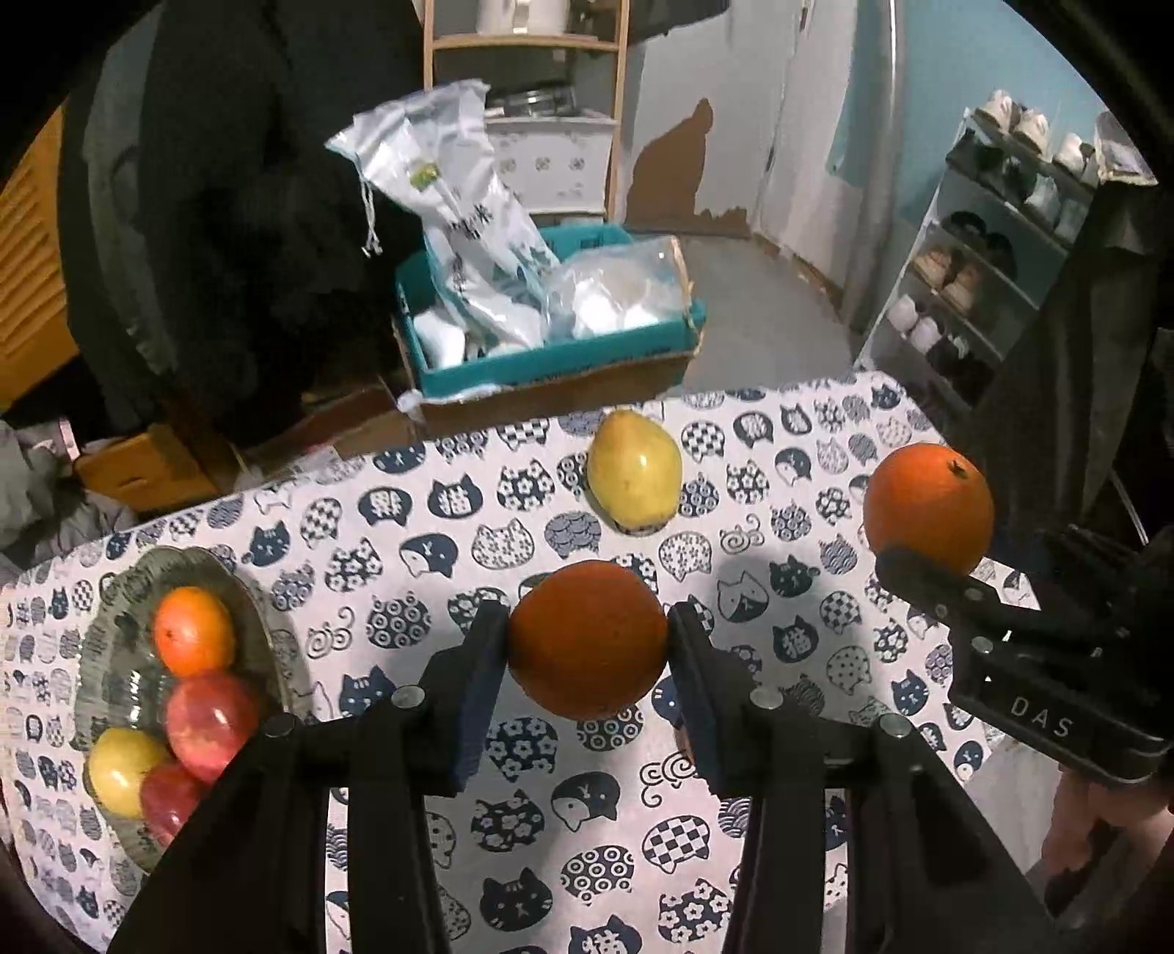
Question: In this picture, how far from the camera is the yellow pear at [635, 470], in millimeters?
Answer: The yellow pear at [635, 470] sits about 286 millimeters away.

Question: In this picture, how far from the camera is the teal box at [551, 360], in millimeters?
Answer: The teal box at [551, 360] sits about 467 millimeters away.

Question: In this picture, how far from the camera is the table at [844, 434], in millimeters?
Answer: The table at [844, 434] sits about 398 millimeters away.

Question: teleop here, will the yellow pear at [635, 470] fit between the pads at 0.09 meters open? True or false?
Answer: True

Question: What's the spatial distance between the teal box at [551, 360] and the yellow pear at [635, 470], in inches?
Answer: Estimated: 9.1 inches.

